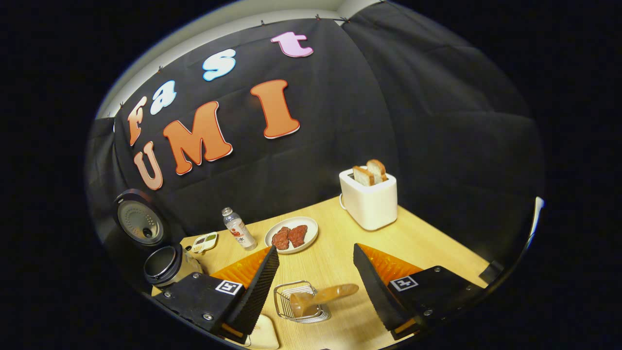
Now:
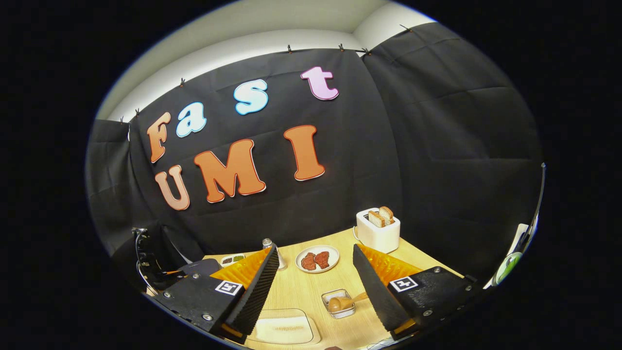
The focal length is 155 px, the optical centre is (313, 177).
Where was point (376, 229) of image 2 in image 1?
[364, 189]
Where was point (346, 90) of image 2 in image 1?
[322, 49]
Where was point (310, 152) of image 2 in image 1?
[281, 106]
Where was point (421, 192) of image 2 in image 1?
[419, 152]
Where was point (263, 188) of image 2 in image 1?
[230, 151]
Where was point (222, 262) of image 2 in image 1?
[195, 243]
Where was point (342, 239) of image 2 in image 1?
[326, 210]
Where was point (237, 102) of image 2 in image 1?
[205, 71]
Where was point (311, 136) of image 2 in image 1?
[281, 90]
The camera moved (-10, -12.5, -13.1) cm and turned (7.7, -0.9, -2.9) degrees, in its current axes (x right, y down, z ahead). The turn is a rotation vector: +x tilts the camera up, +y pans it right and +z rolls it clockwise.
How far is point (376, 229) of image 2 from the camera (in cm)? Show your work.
In image 1: (364, 189)
Lens distortion: too large to triangulate
Depth ≈ 50.7 cm
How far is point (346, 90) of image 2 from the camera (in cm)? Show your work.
In image 1: (322, 49)
Lens distortion: too large to triangulate
Depth ≈ 75.0 cm
